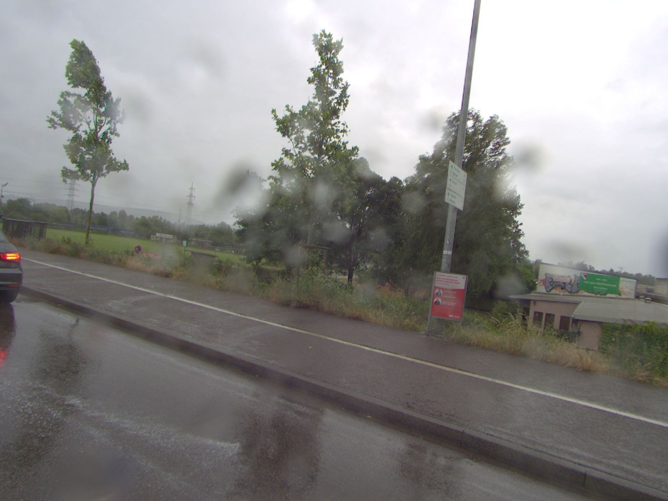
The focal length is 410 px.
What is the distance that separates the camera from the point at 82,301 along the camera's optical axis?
7643 mm

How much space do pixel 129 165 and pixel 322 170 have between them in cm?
1014

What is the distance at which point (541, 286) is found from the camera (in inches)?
2016

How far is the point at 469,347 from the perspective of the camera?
7516 millimetres

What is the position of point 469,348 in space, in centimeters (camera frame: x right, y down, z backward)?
(249, 173, -748)

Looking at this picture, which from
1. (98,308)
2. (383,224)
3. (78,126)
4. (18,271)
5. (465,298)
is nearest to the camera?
(18,271)

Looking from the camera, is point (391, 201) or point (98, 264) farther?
point (391, 201)

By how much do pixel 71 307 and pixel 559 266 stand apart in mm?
53881

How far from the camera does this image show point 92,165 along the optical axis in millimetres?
18211

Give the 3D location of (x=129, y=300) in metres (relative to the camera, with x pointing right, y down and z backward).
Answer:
(-4.09, 0.97, -8.34)

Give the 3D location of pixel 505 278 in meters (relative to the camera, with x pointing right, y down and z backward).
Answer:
(19.33, 3.00, -45.89)

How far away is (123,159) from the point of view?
17.3 m

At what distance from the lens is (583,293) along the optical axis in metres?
48.8

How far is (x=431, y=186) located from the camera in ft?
112

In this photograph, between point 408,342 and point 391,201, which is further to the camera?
point 391,201

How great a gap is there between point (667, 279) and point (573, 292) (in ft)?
44.0

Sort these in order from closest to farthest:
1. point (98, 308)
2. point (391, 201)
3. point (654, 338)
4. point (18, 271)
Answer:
1. point (18, 271)
2. point (98, 308)
3. point (654, 338)
4. point (391, 201)

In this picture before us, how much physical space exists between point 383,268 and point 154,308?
128 feet

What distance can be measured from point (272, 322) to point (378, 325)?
7.42 feet

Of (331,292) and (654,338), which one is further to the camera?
(654,338)

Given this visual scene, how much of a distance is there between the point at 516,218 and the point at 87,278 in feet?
166

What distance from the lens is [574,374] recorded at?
6.30m

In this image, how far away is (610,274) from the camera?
4741cm
